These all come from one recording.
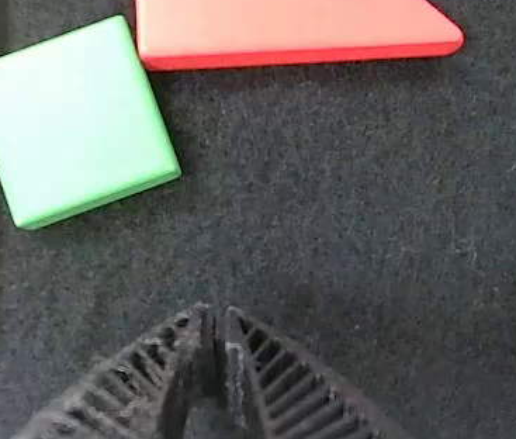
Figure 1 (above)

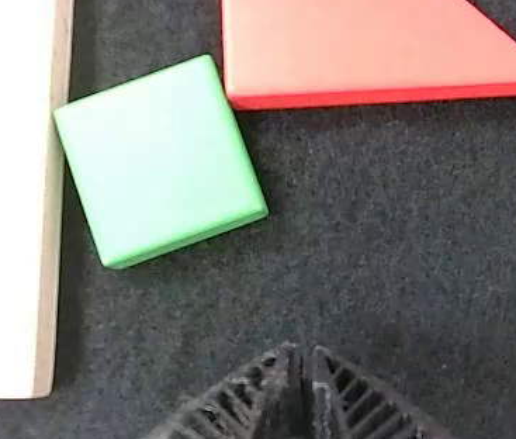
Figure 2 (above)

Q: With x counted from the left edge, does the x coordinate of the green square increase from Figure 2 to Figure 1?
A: No
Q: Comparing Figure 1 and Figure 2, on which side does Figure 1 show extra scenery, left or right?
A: Right
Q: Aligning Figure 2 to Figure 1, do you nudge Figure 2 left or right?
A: Left
